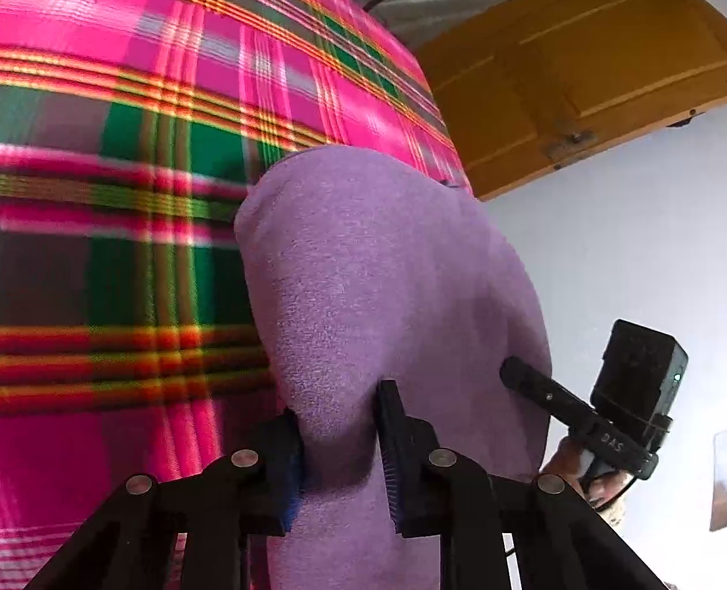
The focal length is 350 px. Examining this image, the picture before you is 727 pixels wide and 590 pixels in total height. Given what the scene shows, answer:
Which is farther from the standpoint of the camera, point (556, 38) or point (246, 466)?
point (556, 38)

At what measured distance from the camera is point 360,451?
0.10m

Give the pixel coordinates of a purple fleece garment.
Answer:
[379,294]

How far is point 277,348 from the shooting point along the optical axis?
10.1cm

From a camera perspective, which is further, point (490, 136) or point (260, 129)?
point (490, 136)

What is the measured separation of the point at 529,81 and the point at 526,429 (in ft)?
4.50

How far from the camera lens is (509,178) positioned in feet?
3.57

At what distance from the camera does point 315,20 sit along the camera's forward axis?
318 mm

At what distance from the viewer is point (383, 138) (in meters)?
0.33

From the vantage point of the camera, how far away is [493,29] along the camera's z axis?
1248 millimetres

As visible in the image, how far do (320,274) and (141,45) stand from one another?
0.19m

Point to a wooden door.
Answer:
(580, 76)

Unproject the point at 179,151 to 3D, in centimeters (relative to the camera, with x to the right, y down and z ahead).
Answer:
(-9.4, -7.4, 15.4)

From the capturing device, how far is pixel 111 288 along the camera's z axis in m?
0.12

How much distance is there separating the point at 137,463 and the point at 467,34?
1.94 m

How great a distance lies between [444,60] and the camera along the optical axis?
1418mm

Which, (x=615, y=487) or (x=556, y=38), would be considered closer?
(x=615, y=487)

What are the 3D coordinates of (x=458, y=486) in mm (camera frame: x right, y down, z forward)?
(21, 41, 66)

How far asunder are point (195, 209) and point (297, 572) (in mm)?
160
